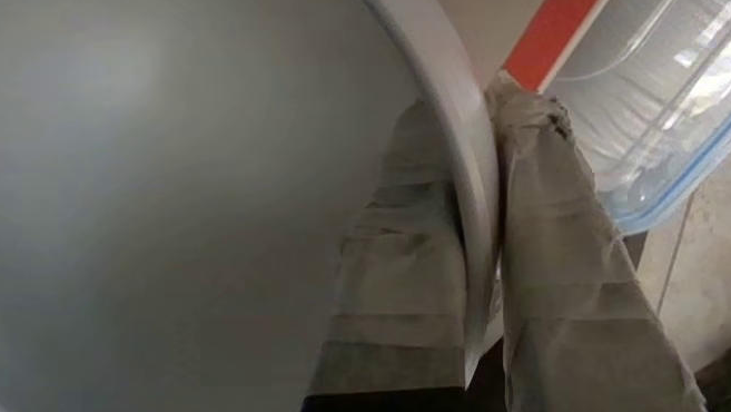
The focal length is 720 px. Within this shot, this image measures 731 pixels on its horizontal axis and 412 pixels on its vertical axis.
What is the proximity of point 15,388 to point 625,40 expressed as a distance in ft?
0.950

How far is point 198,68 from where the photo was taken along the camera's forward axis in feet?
0.502

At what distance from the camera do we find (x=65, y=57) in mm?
151

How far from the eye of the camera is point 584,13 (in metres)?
0.144

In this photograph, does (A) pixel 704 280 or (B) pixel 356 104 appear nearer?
(B) pixel 356 104

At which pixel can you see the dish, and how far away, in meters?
[92,136], 0.160 meters

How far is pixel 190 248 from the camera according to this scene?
166 millimetres

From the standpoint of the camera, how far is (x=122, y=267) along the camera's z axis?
0.547 feet

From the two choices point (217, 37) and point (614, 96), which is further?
point (614, 96)

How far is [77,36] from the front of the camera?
0.149m

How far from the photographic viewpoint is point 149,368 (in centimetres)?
16.3

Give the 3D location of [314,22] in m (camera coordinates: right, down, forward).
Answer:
(-0.010, -0.036, 0.139)

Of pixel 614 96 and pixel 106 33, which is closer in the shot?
pixel 106 33

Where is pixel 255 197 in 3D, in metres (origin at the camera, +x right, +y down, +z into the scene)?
(-0.024, -0.002, 0.161)

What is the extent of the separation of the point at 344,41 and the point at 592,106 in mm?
240

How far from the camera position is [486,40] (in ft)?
0.503

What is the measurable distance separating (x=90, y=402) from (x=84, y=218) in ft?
0.129

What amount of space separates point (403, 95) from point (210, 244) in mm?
58
